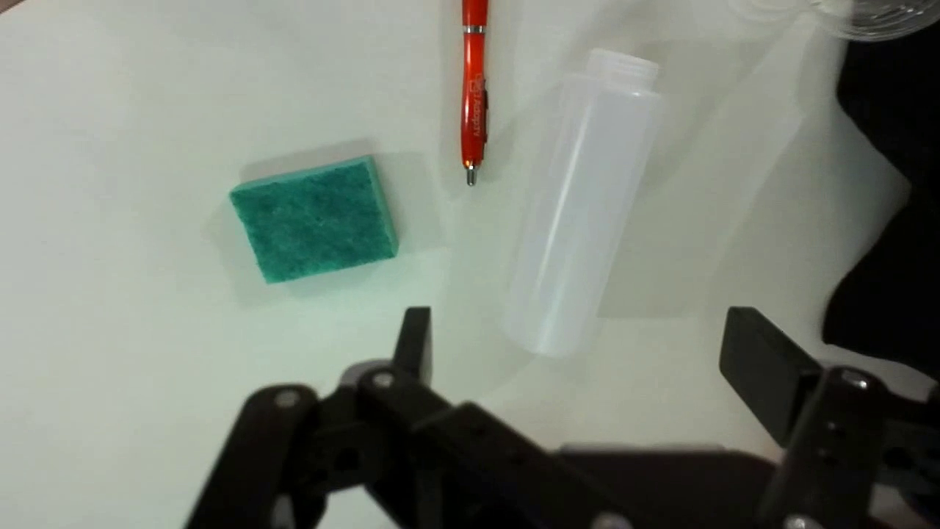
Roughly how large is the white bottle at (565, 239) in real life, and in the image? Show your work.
Physical size ≈ 18.6 cm
Edges: (530, 350), (625, 55)
Size in the image = √((625 - 530)² + (350 - 55)²) = 310 px
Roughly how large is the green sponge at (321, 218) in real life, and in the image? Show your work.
Physical size ≈ 8.0 cm
Edges: (248, 235), (385, 205)
Size in the image = √((385 - 248)² + (235 - 205)²) = 140 px
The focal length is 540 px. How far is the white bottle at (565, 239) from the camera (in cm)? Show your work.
Distance from the camera = focal length × physical size / size in the image = 540 × 18.6 / 310 = 32.4 cm
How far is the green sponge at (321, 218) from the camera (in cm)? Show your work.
Distance from the camera = focal length × physical size / size in the image = 540 × 8.0 / 140 = 30.9 cm
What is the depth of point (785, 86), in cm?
31.4
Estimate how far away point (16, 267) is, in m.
0.334
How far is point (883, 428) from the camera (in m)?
0.095
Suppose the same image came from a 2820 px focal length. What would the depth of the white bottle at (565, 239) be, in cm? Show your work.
Distance from the camera = focal length × physical size / size in the image = 2820 × 18.6 / 310 = 169.2 cm
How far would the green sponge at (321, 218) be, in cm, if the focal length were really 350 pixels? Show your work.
Distance from the camera = focal length × physical size / size in the image = 350 × 8.0 / 140 = 20.0 cm
